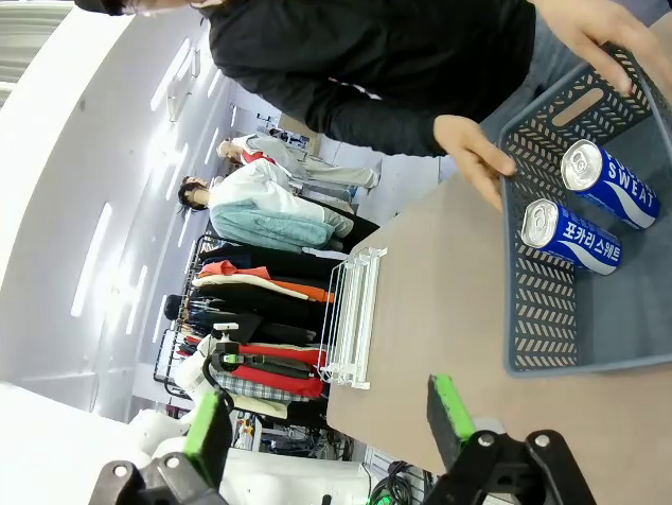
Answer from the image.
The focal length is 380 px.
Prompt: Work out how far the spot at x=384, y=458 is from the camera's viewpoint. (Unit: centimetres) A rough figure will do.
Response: 98 cm.

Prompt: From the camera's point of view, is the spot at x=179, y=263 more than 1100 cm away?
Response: No.

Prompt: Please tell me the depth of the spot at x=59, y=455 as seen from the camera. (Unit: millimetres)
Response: 1270 mm.

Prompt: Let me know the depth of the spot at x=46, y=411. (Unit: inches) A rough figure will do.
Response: 64 in.

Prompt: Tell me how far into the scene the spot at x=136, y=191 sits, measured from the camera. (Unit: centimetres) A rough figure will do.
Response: 363 cm.

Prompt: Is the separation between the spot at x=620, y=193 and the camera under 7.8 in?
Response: No.

